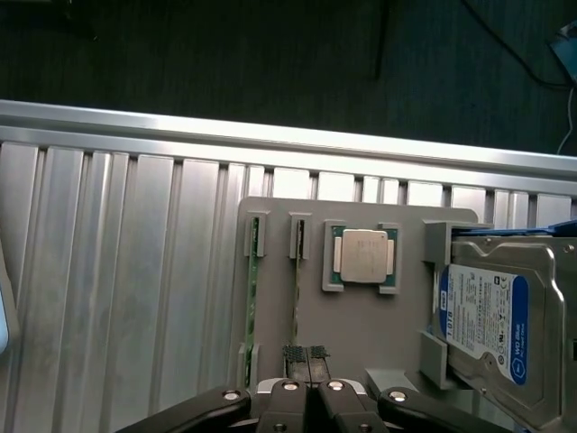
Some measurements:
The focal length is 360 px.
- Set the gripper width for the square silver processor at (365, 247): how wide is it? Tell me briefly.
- About 0.038 m across.
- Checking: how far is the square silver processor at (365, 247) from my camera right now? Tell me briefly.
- 0.289 m from the camera.
